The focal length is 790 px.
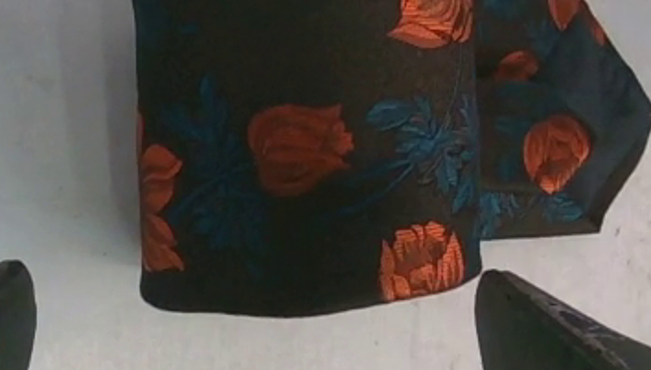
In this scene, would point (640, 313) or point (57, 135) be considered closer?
point (57, 135)

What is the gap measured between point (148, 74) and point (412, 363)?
0.412 feet

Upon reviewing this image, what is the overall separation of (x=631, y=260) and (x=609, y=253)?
0.012 metres

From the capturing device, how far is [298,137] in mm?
153

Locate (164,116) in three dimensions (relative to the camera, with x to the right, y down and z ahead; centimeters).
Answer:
(-3.3, -1.4, 15.7)

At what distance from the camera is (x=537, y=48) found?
0.250 meters

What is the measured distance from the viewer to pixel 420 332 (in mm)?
240

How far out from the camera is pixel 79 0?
0.182 m

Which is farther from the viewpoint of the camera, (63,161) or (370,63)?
(63,161)

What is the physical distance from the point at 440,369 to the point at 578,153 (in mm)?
76

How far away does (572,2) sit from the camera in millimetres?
259

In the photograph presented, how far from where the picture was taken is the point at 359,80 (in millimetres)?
155

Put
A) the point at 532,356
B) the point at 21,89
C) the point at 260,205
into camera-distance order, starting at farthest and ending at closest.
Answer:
the point at 21,89 → the point at 260,205 → the point at 532,356

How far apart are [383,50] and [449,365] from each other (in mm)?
124

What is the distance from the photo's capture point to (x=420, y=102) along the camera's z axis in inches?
6.42

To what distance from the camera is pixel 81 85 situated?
18.3 centimetres

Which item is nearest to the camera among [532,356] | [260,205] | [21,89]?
[532,356]

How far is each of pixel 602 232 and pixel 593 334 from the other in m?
0.179

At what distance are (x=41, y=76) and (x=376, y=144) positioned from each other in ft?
0.263

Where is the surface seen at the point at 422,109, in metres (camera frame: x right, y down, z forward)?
(0.019, -0.015, 0.163)

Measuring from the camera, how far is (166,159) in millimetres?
158

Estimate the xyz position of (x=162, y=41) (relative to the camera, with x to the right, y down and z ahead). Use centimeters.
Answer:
(-3.3, -2.9, 15.6)

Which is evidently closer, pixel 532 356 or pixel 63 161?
pixel 532 356
